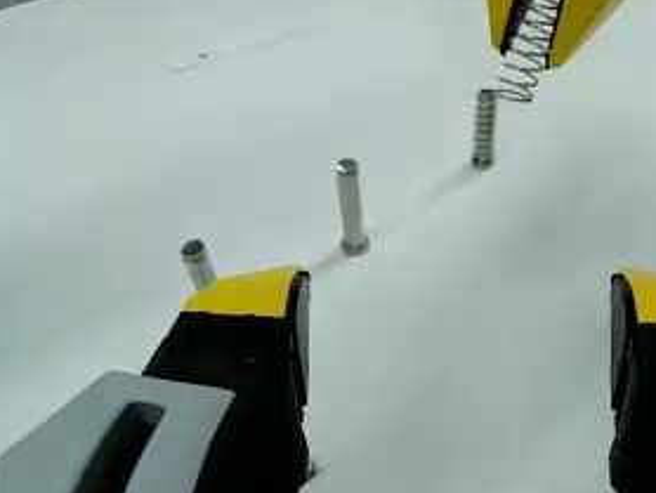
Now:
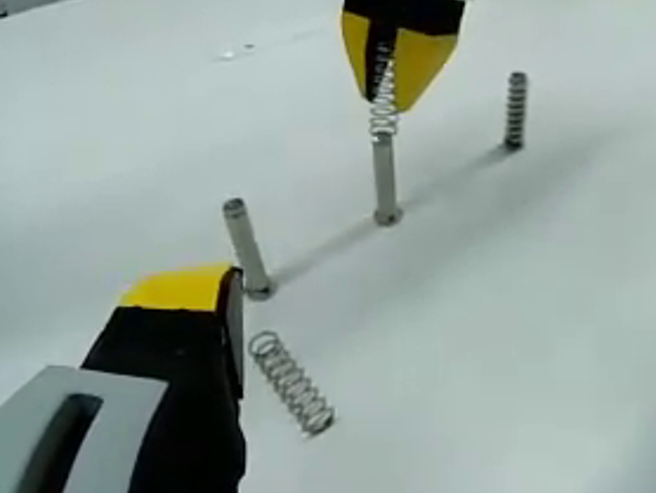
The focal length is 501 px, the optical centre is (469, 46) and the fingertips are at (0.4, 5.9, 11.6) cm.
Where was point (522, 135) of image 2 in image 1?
[492, 153]
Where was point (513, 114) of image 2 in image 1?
[482, 132]
